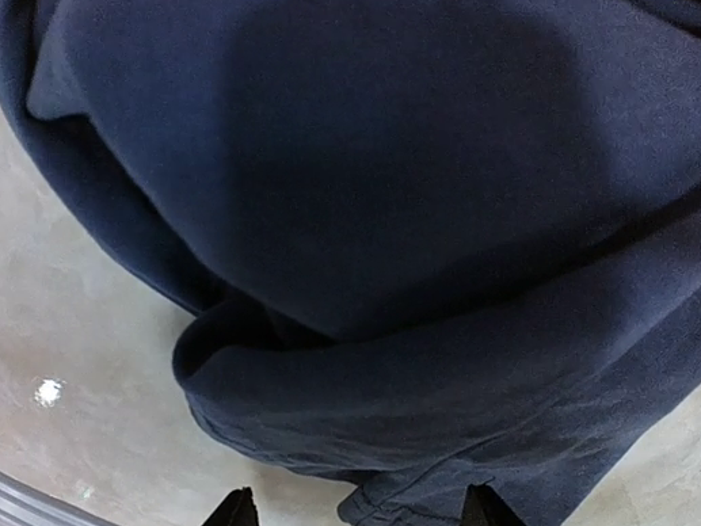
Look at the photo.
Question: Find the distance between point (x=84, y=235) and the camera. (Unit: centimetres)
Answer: 11.6 centimetres

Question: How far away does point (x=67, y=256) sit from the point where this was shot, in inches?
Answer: 4.7 inches

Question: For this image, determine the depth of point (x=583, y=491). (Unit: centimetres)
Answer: 10.9 centimetres

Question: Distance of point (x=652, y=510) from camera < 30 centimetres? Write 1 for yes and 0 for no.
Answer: 1

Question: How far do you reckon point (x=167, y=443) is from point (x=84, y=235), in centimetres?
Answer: 8.1 centimetres

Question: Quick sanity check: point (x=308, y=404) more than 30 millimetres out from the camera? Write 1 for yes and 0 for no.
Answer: 1

